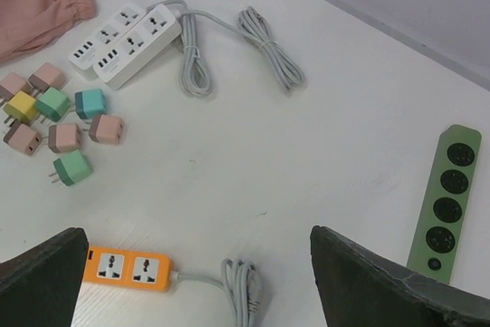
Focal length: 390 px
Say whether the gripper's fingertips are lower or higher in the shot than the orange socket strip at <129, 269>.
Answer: Higher
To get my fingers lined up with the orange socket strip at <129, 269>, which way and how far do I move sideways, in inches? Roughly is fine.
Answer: Left by 4 in
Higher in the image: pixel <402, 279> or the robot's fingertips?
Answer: The robot's fingertips
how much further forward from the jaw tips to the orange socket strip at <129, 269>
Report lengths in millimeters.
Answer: 172 mm
